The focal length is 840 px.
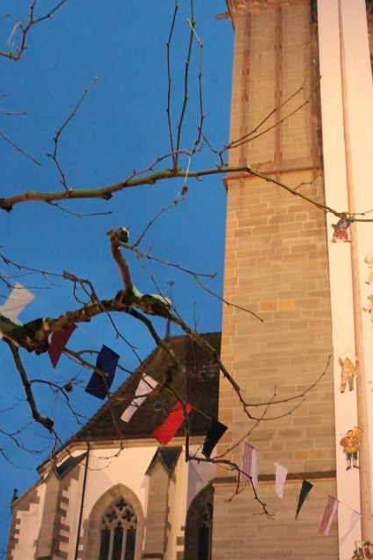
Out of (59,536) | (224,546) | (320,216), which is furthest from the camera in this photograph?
(59,536)

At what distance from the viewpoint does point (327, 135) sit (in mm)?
14858

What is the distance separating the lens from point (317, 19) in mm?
16659

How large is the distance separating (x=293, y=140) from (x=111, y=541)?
884cm

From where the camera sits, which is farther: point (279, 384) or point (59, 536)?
point (59, 536)

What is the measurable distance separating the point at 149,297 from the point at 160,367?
15.9 metres

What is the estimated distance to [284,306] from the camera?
13.6 metres

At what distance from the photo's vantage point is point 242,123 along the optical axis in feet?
53.1

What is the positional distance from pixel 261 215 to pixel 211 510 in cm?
610

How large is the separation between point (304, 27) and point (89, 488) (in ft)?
34.1

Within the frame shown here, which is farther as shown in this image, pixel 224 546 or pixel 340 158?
pixel 340 158

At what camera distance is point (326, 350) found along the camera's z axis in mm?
12916

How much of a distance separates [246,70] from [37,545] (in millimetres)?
10446

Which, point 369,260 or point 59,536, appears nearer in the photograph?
point 369,260

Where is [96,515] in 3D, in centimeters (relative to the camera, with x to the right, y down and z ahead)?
(-189, 494, 1748)

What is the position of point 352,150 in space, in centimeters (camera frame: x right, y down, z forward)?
(284, -221, 1455)

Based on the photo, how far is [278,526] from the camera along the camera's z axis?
38.2 ft

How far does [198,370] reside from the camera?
19.5 m

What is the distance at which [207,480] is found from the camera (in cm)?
1697

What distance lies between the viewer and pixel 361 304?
514 inches

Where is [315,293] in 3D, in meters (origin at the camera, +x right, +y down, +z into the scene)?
(2.07, 0.22, 13.50)

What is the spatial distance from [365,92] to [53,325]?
1231 cm

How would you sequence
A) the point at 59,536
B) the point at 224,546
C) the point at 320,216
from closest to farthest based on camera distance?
1. the point at 224,546
2. the point at 320,216
3. the point at 59,536
